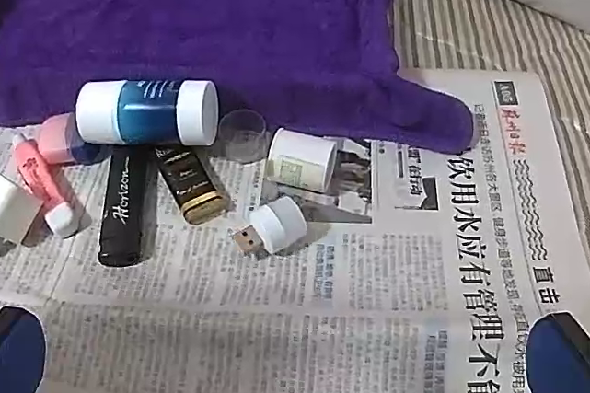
Which horizontal direction does the bottle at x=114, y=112 take toward the towel at x=272, y=8 in this image, right or left?
Answer:
right
Is the bottle too wide to grasp if the fingers open to 0.016 m?
Answer:
yep
For the towel at x=272, y=8 to reach the bottle, which vertical direction in the image does it need to move?
Answer:
down
